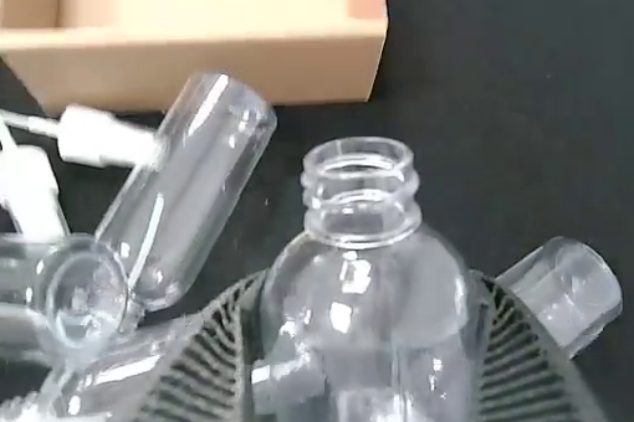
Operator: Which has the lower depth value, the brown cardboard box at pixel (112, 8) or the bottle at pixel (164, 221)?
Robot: the bottle
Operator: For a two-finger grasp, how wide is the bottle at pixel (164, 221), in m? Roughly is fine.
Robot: roughly 0.05 metres
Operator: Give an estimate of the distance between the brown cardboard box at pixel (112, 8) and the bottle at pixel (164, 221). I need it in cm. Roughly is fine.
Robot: roughly 14 centimetres
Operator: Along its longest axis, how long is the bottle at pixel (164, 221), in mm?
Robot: roughly 93 millimetres
